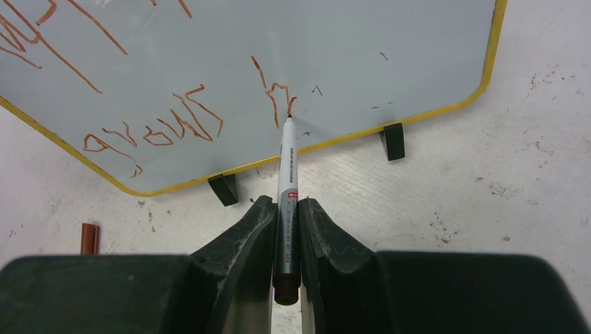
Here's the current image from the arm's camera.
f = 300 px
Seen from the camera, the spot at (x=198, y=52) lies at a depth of 172 mm.
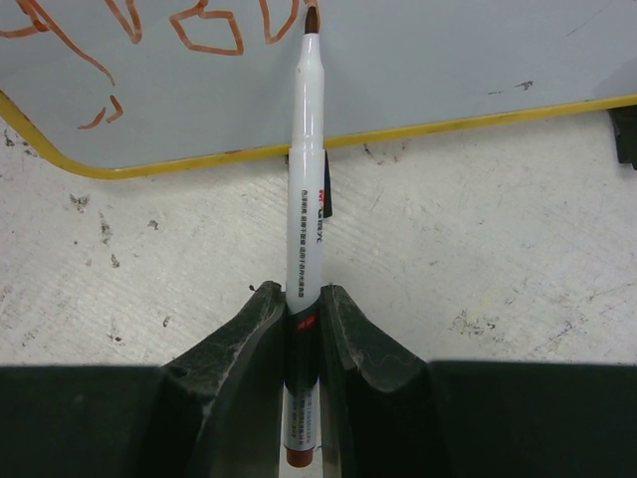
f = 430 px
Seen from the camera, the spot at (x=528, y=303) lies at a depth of 187 mm.
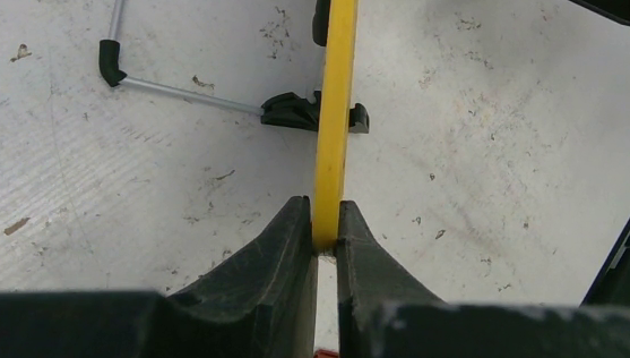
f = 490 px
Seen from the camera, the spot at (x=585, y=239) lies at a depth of 452 mm.
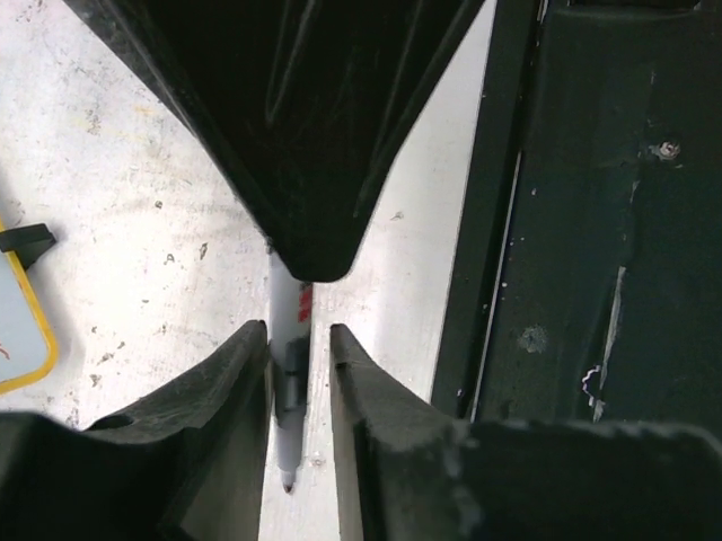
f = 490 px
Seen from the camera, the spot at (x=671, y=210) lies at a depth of 291 mm.
